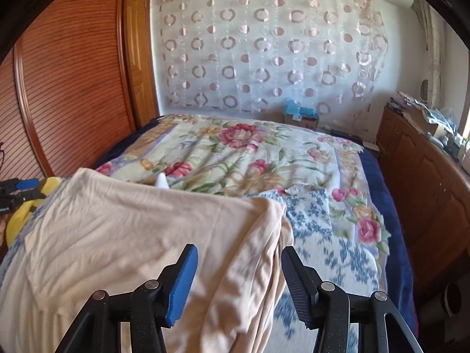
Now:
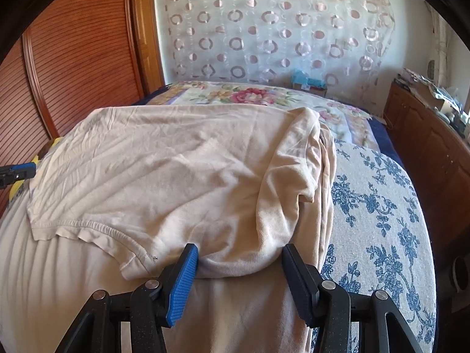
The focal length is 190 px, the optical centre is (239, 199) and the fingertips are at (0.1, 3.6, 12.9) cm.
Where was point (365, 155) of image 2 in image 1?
[329, 251]
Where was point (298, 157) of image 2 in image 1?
[245, 280]
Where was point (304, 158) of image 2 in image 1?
[251, 281]
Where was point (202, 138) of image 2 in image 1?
[164, 246]
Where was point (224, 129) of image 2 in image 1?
[184, 237]
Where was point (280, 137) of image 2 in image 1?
[234, 250]
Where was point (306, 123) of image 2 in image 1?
[263, 232]
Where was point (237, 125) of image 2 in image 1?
[196, 232]
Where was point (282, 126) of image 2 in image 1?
[239, 233]
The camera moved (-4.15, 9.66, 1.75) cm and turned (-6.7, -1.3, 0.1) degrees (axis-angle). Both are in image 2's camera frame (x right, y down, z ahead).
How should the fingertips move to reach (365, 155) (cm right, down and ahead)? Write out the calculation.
In image 1: (329, 251)
Lens distortion: too large to triangulate
Depth ~ 19.6 cm
Right of the camera ~ 16.0 cm
Down from the camera ~ -5.5 cm
From the fingertips = (right, down, depth) - fingertips = (16.0, -5.5, 19.6) - (0.1, 3.6, 12.9) = (15.9, -9.1, 6.7) cm
Would closing now pinch that exact spot? no
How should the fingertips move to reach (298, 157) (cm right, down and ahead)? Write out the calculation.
In image 1: (245, 280)
Lens distortion: too large to triangulate
Depth ~ 15.1 cm
Right of the camera ~ 4.9 cm
Down from the camera ~ -3.6 cm
From the fingertips = (right, down, depth) - fingertips = (4.9, -3.6, 15.1) - (0.1, 3.6, 12.9) = (4.8, -7.2, 2.2) cm
Would closing now pinch that exact spot? no
